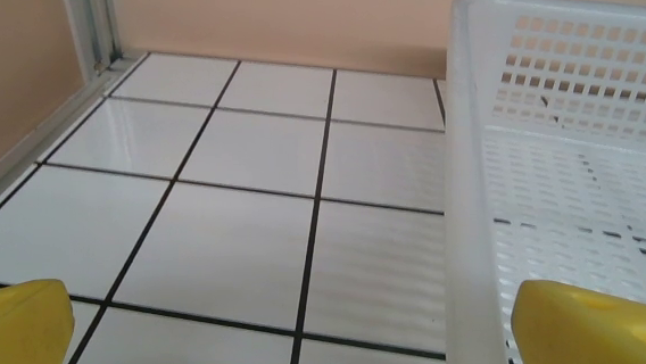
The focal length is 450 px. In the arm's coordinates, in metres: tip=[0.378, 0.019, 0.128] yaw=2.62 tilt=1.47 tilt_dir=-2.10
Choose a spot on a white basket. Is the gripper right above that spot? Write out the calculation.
White basket: at (549, 178)
Going straight down, the gripper lands: below the image
Error right in the image ≈ 0.190 m
Error up in the image ≈ 0.195 m
Image right, in the arm's axes = (cos(yaw), sin(yaw)) = (cos(2.62), sin(2.62)) = (-0.867, 0.498)
Image up, in the arm's axes = (-sin(yaw), cos(yaw)) = (-0.498, -0.867)
Move = error right × image right + error up × image up = 0.190 × (-0.867, 0.498) + 0.195 × (-0.498, -0.867) = (-0.262, -0.074) m
Target = tip + move = (0.378, 0.019) + (-0.262, -0.074) = (0.116, -0.055) m
Distance to move = √((-0.262)² + (-0.074)²) = 0.272 m
Lined up (within 0.02 m)? 0.272 ≥ 0.02, so no
